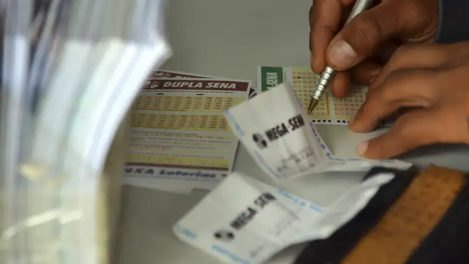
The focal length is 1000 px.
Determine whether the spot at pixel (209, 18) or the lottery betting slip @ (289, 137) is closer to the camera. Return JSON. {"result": "lottery betting slip @ (289, 137)"}
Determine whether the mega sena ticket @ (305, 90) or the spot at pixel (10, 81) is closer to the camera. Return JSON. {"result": "spot at pixel (10, 81)"}
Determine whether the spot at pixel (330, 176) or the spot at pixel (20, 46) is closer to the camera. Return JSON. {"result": "spot at pixel (20, 46)"}
